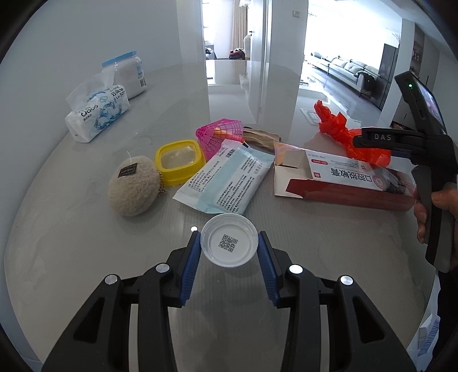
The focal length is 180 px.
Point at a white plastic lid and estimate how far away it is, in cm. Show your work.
Pixel: (229, 235)
Edge pixels: (229, 213), (229, 267)
Apparent span = 267 - 213 = 54 px
Physical span ≈ 3.9 cm
Distance from the camera = focal length · physical span / apparent span = 180 · 3.9 / 54 = 13.0 cm
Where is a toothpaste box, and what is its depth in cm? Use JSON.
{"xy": [329, 181], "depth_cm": 16.4}
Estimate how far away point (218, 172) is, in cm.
19.3
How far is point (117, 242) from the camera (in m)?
0.161
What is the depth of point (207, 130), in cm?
24.6
